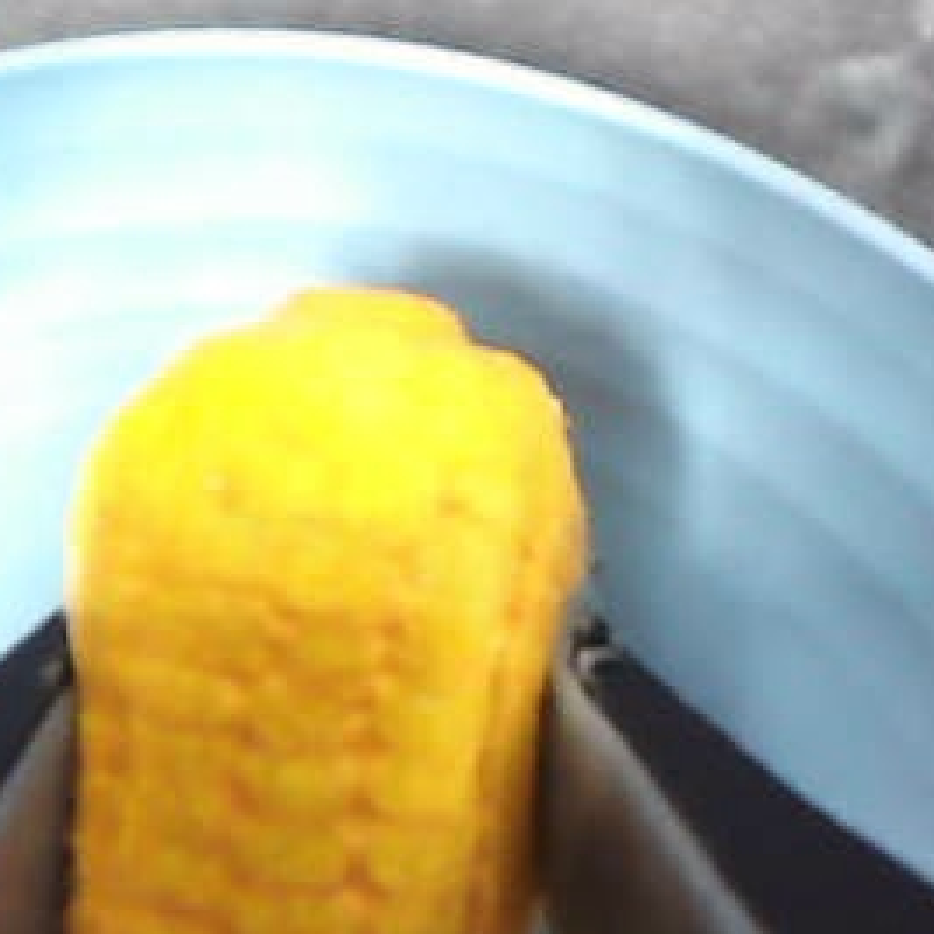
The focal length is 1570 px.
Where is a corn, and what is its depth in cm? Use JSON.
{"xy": [330, 522], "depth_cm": 10.7}
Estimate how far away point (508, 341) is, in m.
0.141
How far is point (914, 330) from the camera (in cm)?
12.4
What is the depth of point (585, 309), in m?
0.137
